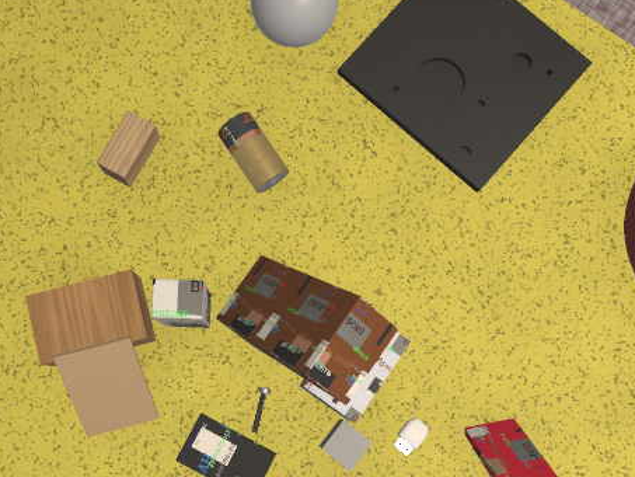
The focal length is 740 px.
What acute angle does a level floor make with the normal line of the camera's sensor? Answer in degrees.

Around 78°.

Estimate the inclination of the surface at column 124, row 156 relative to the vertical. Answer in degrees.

Around 89°.

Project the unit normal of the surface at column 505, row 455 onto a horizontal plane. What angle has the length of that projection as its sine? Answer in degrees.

Around 60°.

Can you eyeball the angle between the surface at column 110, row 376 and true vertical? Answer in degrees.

Around 51°.

